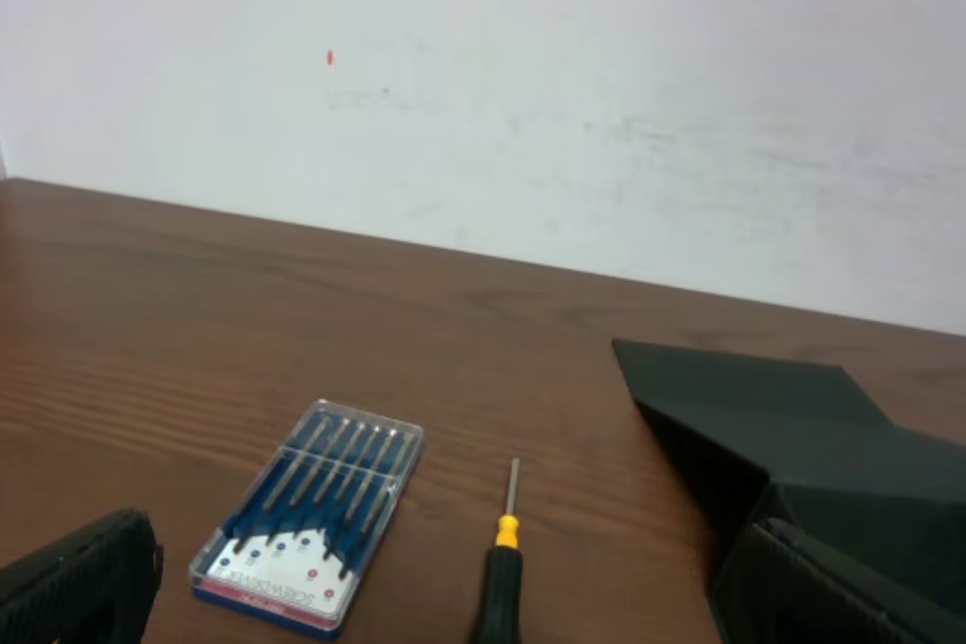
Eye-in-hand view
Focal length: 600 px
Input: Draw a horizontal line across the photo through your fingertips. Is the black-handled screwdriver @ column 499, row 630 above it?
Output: No.
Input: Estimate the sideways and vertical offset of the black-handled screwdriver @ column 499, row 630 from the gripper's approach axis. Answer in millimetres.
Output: Aligning the claw with the black-handled screwdriver @ column 499, row 630 in the tool frame takes 20 millimetres to the right and 151 millimetres down.
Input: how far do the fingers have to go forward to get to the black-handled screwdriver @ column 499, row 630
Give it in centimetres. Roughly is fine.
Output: Only counting the approach direction, the black-handled screwdriver @ column 499, row 630 is forward of the fingertip plane by 10 centimetres.
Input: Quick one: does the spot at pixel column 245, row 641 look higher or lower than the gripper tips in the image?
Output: The spot at pixel column 245, row 641 is lower in the image.
